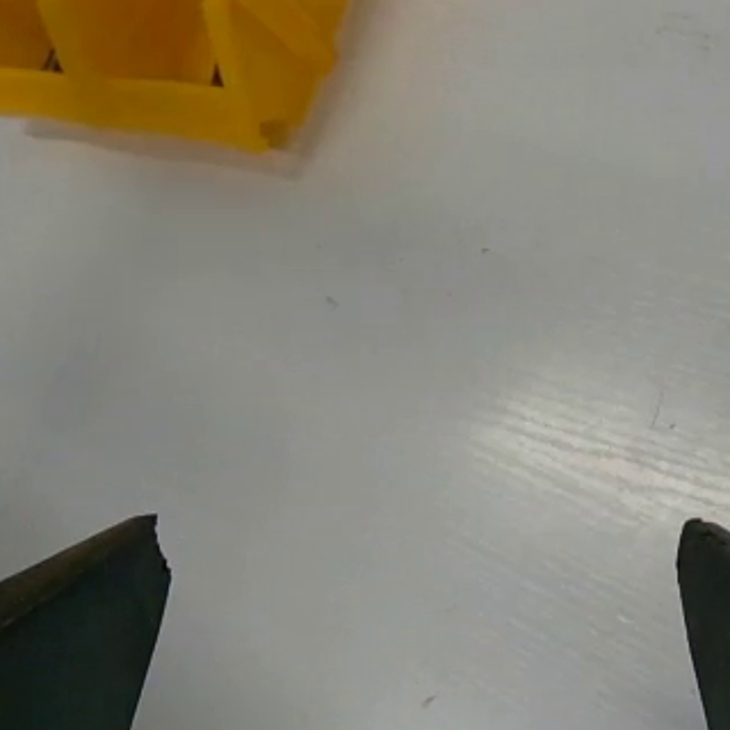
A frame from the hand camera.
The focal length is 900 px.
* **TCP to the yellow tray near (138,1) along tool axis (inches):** 15.2
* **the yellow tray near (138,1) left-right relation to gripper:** left
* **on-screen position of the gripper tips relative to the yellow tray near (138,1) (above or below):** below
